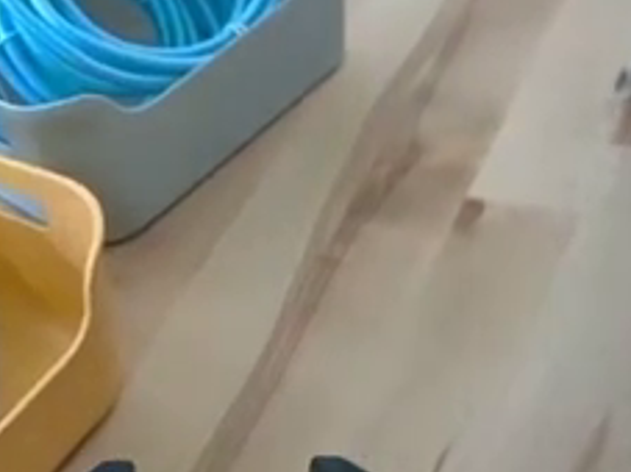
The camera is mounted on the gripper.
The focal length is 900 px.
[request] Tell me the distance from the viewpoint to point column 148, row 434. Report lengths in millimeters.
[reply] Roughly 320mm.
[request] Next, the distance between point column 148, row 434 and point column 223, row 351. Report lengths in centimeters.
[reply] Roughly 4.5cm.
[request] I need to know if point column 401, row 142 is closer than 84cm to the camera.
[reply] Yep.
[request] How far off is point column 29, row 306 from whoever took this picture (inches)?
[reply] Roughly 14.3in.
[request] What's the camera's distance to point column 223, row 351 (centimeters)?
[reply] Roughly 34.5cm.
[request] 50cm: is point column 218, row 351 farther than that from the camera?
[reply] Nope.
